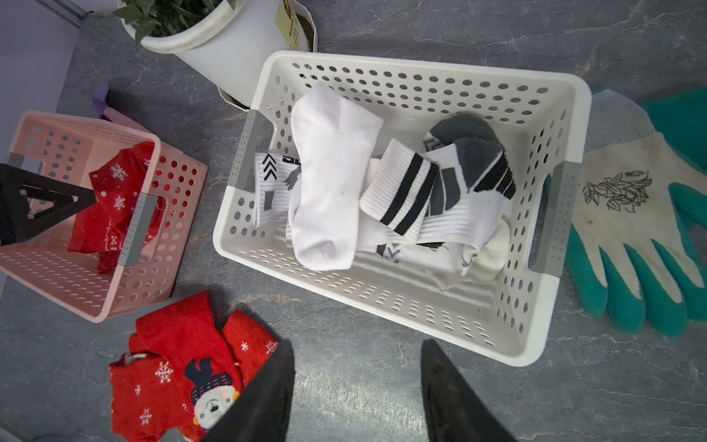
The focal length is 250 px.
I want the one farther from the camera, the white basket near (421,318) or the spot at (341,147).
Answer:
spot at (341,147)
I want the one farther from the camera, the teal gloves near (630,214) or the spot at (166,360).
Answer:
spot at (166,360)
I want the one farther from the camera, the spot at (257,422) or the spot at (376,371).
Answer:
spot at (376,371)
